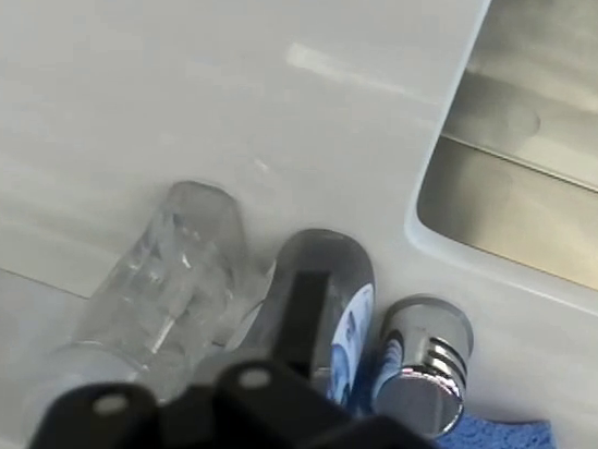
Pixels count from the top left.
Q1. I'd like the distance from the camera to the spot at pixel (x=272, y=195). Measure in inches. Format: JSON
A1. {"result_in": 14.7}

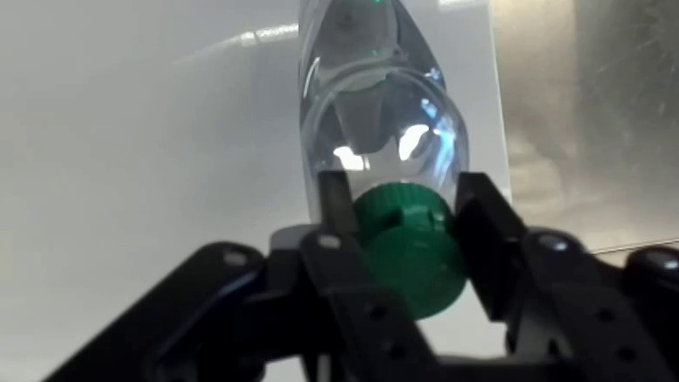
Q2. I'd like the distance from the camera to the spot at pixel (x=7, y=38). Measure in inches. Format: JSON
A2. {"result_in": 15.3}

